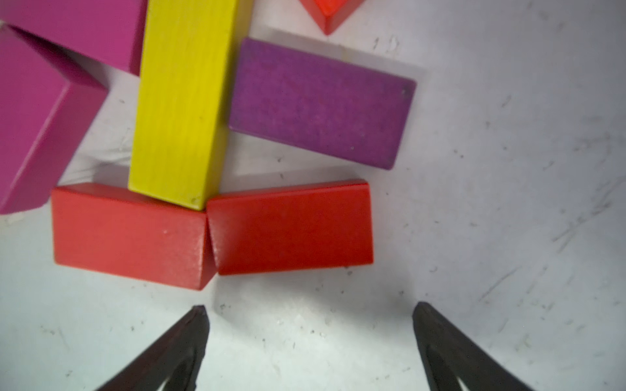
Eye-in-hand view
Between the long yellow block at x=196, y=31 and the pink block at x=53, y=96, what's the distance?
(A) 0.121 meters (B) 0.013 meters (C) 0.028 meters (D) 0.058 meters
D
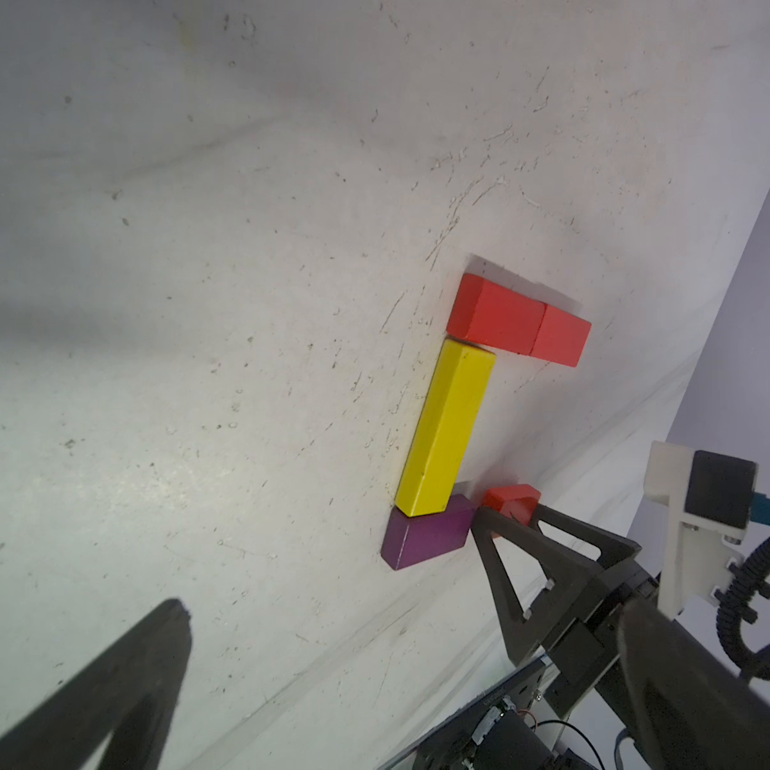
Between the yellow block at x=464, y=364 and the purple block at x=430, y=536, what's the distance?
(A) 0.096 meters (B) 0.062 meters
A
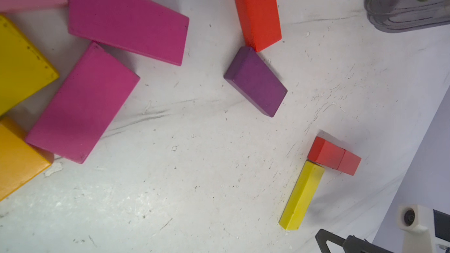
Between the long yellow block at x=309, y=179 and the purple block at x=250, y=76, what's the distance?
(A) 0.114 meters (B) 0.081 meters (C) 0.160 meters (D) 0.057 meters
C
